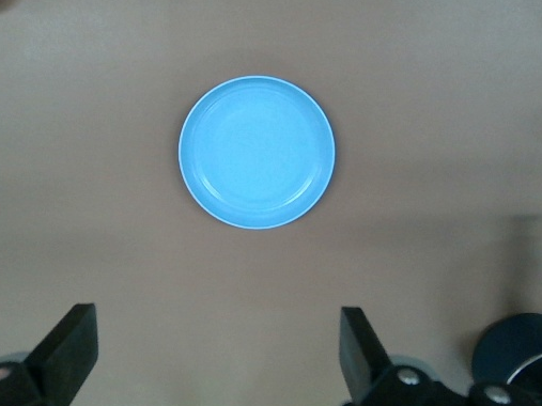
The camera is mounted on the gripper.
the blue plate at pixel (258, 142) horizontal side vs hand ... right
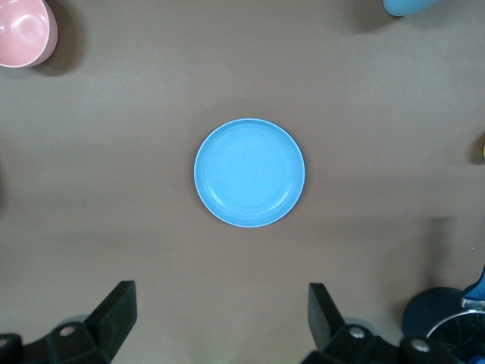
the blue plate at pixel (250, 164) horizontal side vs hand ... right
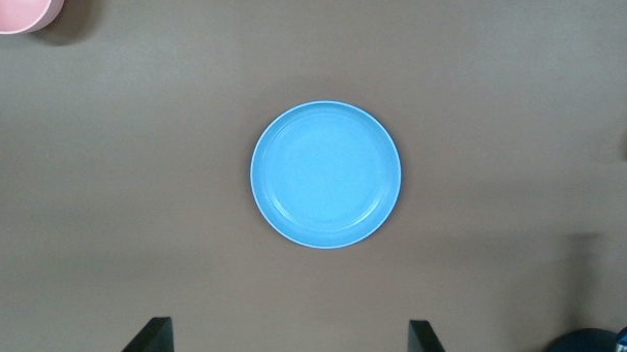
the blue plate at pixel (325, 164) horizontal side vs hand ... right
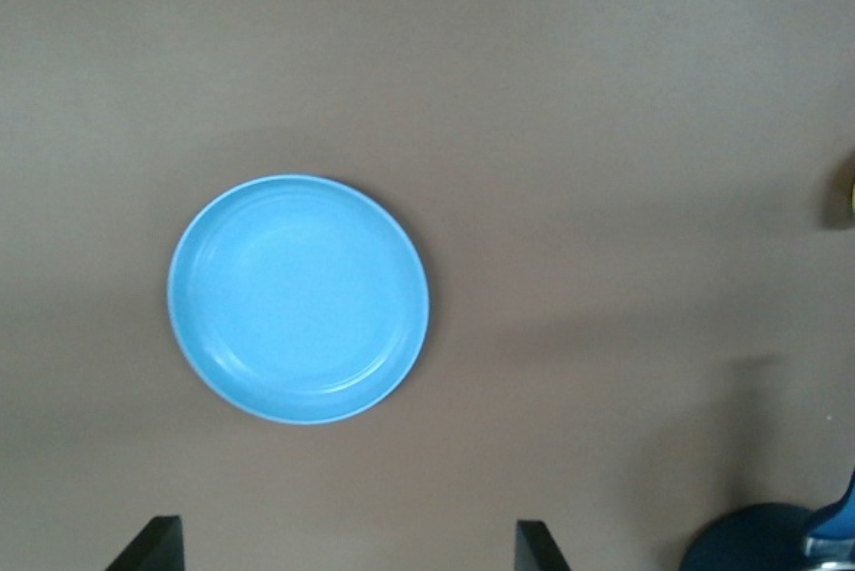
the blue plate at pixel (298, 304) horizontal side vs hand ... left
